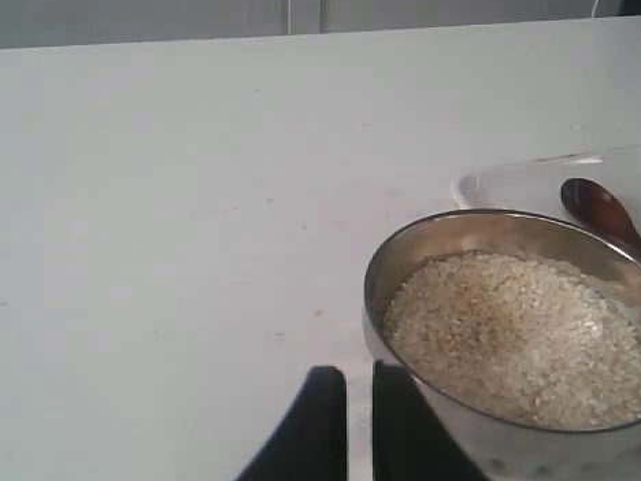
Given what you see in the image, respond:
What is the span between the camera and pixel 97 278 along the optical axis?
438mm

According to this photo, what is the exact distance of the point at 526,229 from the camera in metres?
0.405

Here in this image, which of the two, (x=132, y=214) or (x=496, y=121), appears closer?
(x=132, y=214)

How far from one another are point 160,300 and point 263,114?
0.251 m

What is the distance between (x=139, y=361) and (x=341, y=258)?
0.148 metres

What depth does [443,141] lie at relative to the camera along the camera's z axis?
23.22 inches

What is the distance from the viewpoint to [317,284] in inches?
17.17

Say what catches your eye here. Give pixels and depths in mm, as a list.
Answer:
- bowl (529, 333): 377 mm

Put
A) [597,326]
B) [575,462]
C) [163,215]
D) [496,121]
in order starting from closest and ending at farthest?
[575,462] → [597,326] → [163,215] → [496,121]

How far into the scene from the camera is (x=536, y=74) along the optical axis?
71.1 centimetres

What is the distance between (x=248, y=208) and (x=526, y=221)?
0.203 metres

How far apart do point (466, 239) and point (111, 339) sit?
21.8 cm

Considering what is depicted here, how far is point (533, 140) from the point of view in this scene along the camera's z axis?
0.599m

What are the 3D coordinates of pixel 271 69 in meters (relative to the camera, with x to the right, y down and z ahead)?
(-0.050, -0.176, 0.693)

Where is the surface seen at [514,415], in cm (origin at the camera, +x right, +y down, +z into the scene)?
(9.7, 8.8, 33.7)

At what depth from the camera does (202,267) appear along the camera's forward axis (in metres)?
0.448

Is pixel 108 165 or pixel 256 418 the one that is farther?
pixel 108 165

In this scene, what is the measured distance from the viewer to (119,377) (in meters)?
0.376
